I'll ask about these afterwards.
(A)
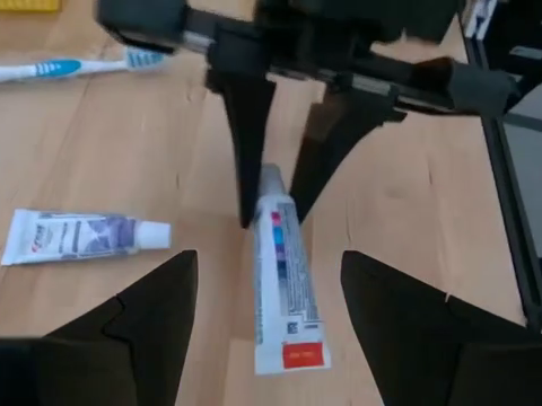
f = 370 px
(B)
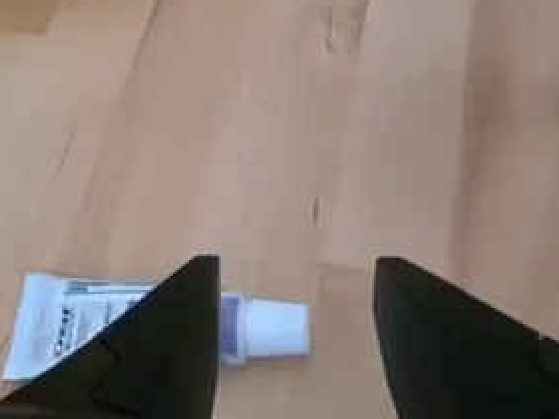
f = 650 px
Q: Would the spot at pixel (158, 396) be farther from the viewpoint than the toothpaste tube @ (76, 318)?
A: No
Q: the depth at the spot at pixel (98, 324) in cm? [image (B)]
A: 20.2 cm
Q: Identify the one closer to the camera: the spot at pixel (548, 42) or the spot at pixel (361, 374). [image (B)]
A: The spot at pixel (361, 374)
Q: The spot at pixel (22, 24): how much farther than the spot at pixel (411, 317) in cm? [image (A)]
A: 21.4 cm
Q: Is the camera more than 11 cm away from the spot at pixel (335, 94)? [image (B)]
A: Yes
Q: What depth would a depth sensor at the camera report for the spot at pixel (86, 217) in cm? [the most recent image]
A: 23.3 cm
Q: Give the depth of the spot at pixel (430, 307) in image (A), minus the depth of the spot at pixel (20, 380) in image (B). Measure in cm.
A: -13.4 cm
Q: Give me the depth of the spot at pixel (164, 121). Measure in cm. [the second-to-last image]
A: 27.1 cm
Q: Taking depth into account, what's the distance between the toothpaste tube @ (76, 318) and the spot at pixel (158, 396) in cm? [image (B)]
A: 15.1 cm
